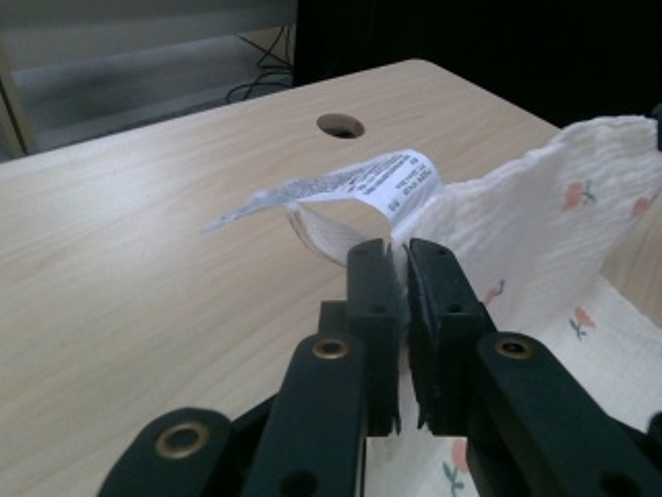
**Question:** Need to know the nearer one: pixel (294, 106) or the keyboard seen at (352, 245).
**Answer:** I can't see the keyboard here.

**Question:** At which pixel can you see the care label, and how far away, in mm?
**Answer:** (371, 185), 124 mm

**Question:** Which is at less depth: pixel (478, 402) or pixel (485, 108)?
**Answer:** Pixel (478, 402)

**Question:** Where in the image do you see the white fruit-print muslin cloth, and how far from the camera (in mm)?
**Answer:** (555, 235), 234 mm

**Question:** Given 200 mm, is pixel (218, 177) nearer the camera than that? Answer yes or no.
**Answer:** No

